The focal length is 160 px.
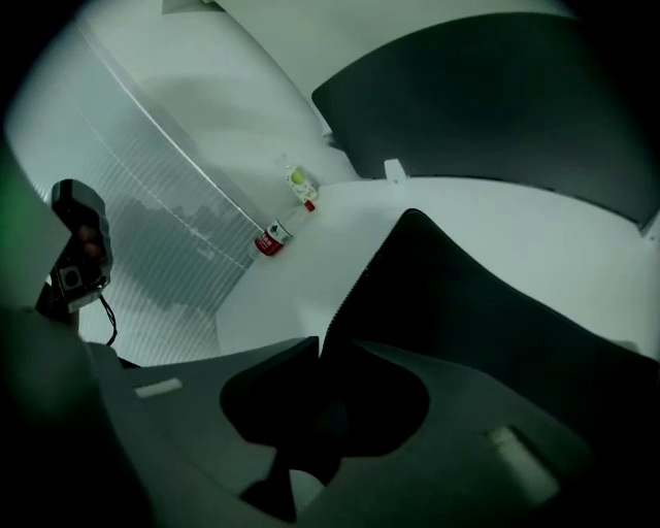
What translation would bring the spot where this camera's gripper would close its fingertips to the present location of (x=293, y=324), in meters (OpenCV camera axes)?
(-0.049, 0.054, 0.139)

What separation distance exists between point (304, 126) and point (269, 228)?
16.21 inches

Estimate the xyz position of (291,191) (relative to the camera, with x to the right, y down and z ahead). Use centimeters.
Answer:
(-12.6, -24.2, 51.3)

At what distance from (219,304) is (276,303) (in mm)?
335

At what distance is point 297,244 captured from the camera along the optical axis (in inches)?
15.17

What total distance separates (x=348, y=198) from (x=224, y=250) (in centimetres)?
42.5

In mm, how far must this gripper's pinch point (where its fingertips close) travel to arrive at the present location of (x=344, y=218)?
277

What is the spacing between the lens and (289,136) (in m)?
0.451

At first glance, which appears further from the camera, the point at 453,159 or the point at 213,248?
the point at 213,248

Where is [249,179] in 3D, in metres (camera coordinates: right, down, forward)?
(-0.250, -0.258, 0.437)

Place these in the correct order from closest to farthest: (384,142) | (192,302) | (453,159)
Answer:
(453,159), (384,142), (192,302)

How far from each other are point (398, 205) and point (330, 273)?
0.177 meters

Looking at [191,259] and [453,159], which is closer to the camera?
[453,159]

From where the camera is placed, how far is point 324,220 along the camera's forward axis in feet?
1.249

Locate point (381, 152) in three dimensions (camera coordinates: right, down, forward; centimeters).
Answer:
(11.4, -22.9, 28.2)

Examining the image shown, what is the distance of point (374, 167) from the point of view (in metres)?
0.326

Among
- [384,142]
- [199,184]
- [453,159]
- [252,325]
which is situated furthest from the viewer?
[199,184]

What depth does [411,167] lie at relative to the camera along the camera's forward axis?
267 mm

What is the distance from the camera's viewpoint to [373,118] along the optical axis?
22.2cm

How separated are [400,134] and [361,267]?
0.253 meters

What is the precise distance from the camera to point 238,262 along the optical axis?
50.6 cm

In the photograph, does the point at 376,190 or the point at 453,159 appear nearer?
the point at 453,159

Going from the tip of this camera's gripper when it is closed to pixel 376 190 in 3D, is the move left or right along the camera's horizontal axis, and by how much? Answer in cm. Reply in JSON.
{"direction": "right", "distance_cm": 12.2}

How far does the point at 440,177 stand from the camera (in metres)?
0.241

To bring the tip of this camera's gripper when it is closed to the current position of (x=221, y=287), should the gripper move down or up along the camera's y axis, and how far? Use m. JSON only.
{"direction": "down", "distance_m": 0.040}

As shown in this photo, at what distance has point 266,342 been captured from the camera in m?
0.255

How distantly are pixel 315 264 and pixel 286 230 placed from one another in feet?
0.640
